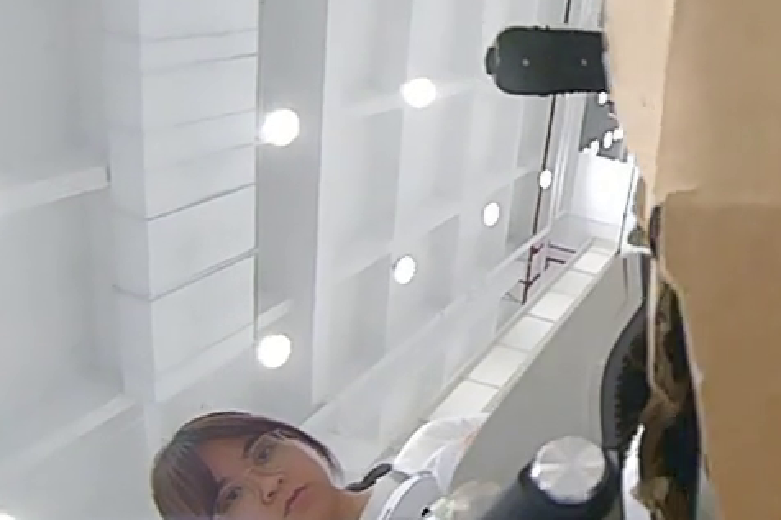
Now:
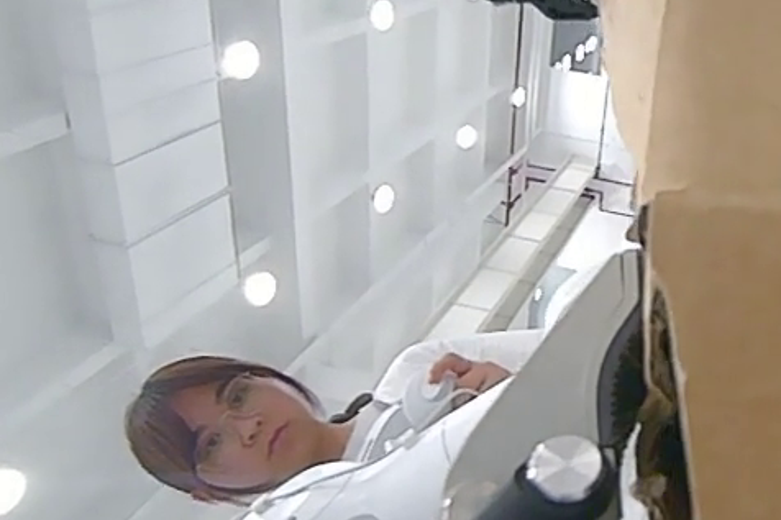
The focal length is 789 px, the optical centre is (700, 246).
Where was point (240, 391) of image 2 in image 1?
[266, 448]
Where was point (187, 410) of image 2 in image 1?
[215, 462]
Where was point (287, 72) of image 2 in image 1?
[324, 142]
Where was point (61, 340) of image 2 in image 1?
[73, 387]
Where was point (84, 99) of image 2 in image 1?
[126, 154]
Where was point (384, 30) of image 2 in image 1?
[420, 107]
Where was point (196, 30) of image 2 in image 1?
[241, 96]
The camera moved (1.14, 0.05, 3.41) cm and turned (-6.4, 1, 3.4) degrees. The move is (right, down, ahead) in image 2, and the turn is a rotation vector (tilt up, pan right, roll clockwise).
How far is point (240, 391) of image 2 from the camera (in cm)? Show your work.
In image 1: (266, 448)
Lens distortion: too large to triangulate
Estimated depth ≈ 86.5 cm
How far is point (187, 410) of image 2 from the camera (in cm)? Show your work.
In image 1: (215, 462)
Lens distortion: too large to triangulate
Estimated depth ≈ 84.0 cm
